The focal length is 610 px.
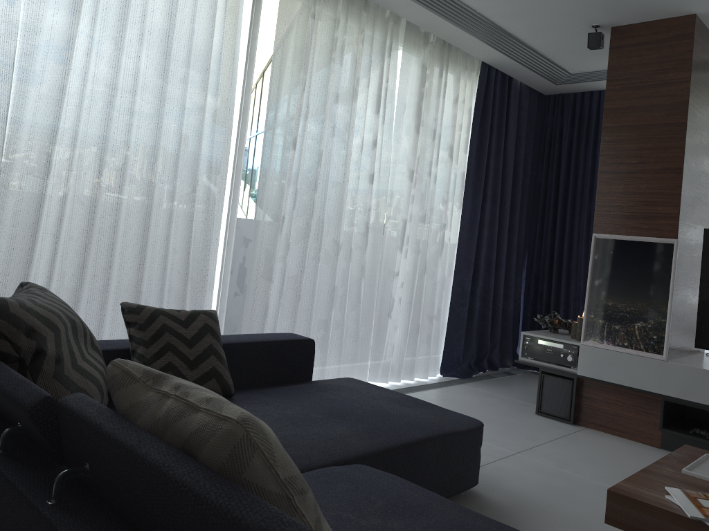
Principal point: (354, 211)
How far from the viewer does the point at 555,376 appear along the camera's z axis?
154 inches

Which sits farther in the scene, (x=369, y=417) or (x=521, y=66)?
(x=521, y=66)

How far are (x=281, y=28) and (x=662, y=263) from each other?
261cm

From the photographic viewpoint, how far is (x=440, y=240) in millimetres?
4682

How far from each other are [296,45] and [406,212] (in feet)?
4.62

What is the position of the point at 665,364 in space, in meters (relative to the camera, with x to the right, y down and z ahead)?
(1.77, 0.87, 3.47)

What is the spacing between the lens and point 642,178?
372 cm

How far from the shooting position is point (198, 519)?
90cm

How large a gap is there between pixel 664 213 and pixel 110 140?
3.09m

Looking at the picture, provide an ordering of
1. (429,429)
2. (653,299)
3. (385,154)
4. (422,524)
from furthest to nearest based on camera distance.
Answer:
(385,154), (653,299), (429,429), (422,524)

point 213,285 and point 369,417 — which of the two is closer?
point 369,417

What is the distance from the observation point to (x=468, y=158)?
16.1 ft

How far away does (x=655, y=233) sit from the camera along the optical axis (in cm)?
364

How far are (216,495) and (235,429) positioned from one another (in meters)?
0.10

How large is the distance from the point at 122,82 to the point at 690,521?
9.17ft

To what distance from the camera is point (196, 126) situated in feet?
10.4

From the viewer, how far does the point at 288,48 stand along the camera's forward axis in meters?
3.55

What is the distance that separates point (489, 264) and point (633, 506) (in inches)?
137

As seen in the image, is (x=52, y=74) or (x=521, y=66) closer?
(x=52, y=74)

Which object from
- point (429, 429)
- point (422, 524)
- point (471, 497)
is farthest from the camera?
point (471, 497)

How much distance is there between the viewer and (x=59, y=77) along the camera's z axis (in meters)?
2.64

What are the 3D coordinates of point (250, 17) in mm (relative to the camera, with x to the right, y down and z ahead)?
(-594, -1111, 3510)

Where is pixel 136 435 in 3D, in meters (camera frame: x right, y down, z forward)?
(-0.39, 0.40, 1.09)
